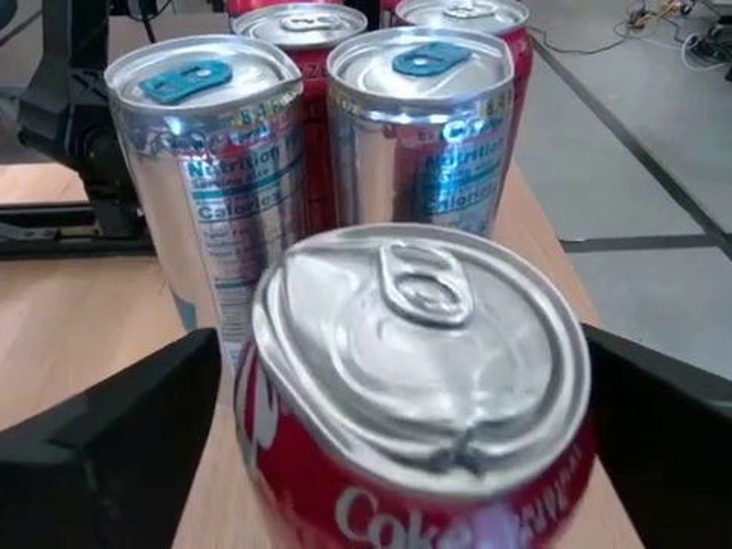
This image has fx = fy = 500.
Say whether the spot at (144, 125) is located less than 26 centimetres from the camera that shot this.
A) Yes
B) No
A
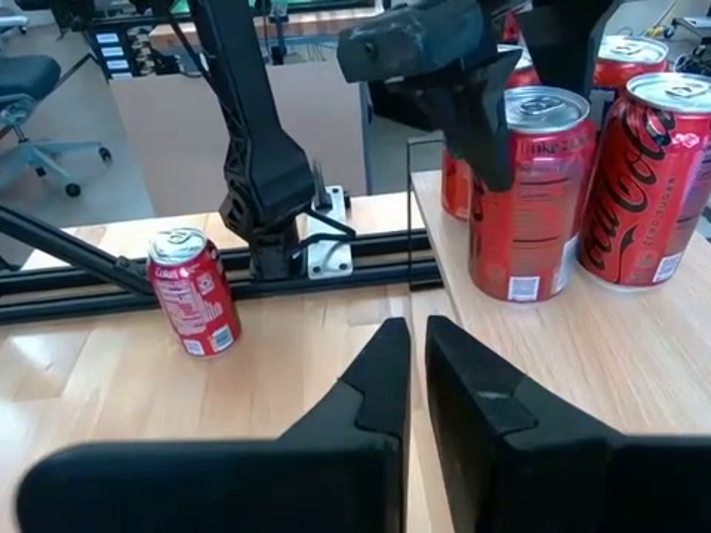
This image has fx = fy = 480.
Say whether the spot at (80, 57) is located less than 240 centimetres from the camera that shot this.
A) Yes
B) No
B
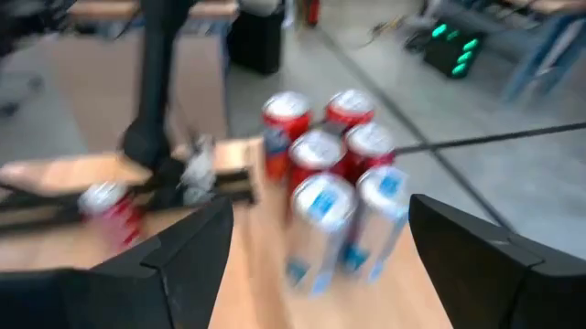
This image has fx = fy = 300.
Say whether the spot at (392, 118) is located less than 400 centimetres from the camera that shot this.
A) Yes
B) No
A
